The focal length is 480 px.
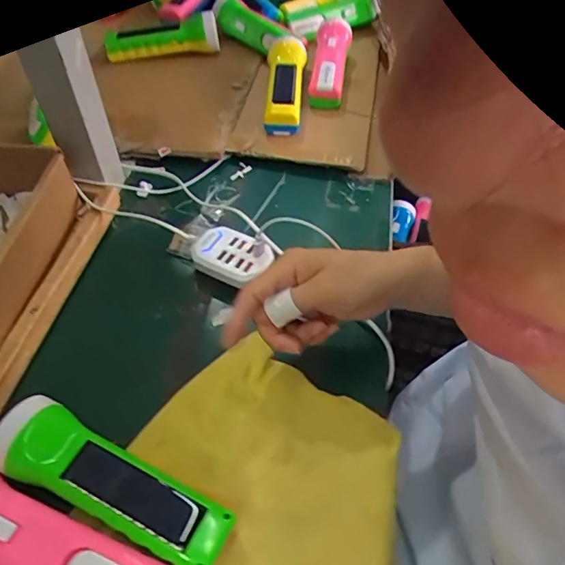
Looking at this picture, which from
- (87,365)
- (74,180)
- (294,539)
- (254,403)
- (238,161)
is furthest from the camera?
(238,161)

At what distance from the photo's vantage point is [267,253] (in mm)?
447

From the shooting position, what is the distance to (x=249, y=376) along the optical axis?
390 millimetres

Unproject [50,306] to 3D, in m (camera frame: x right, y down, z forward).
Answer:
(-0.200, 0.021, 0.417)

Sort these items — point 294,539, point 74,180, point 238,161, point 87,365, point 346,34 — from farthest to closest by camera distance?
point 346,34
point 238,161
point 74,180
point 87,365
point 294,539

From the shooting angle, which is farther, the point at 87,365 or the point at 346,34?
the point at 346,34

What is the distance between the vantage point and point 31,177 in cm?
52.0

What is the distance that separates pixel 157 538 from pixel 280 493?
86 mm

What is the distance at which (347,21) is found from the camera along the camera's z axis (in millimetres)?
700

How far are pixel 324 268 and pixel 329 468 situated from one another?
142 mm

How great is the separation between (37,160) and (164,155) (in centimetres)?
13.4

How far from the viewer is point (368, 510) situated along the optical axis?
1.088 feet

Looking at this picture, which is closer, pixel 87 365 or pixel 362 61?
pixel 87 365

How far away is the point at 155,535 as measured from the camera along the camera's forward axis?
290 mm

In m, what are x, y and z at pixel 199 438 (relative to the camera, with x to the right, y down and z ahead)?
(-0.061, 0.115, 0.355)

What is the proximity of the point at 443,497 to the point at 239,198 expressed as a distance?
1.156 ft

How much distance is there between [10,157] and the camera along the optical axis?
1.544 ft

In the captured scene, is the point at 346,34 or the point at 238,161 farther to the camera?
the point at 346,34

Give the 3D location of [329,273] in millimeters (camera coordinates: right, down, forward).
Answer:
(33, -6, 339)

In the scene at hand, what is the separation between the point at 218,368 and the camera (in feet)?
1.29

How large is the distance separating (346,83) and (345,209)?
239 mm

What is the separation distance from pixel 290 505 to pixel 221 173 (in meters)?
0.36

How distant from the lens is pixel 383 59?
70.6 cm
